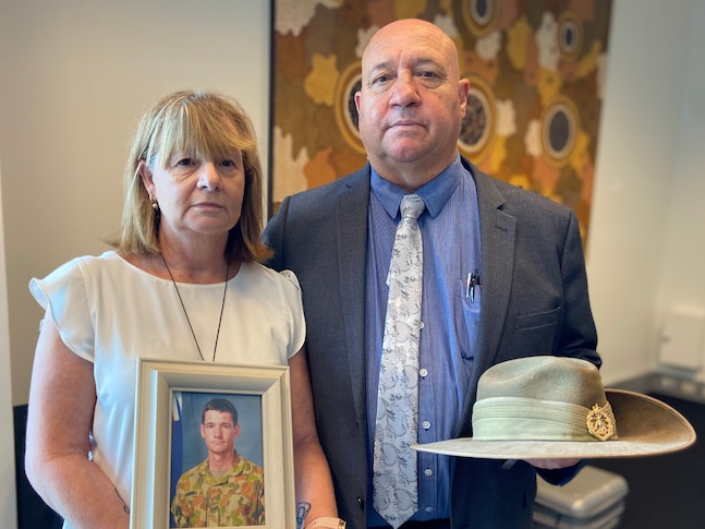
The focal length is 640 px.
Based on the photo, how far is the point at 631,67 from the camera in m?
4.48

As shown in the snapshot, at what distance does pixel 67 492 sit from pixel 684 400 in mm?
4828

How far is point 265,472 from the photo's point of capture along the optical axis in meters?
1.12

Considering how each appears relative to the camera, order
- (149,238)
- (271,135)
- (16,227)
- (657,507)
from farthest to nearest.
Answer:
(657,507), (271,135), (16,227), (149,238)

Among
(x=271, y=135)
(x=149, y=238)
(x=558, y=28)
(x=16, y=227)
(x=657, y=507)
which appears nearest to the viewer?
(x=149, y=238)

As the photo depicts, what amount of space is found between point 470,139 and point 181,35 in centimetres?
172

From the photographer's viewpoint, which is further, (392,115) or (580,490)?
(580,490)

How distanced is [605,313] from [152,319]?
4.00m

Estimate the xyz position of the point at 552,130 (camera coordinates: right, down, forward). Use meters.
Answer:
(1.24, -0.83, 4.01)

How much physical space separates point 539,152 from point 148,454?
3.41m

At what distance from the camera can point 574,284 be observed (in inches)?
60.5

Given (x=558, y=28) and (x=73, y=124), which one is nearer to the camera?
(x=73, y=124)

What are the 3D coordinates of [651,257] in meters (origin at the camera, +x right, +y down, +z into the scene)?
(2.26, -0.05, 4.94)

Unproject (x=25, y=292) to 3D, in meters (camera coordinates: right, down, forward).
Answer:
(-1.02, 0.09, 1.98)

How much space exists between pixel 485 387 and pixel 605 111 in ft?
11.8

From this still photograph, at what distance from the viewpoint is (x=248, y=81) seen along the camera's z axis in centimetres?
249

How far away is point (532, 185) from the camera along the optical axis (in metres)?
3.92

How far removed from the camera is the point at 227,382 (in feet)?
3.64

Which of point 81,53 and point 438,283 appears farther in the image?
point 81,53

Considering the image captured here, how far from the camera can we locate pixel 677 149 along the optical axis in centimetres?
492

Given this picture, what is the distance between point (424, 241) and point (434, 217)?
6 centimetres

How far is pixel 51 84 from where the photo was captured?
1.98 metres

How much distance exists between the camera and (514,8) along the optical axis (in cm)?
365
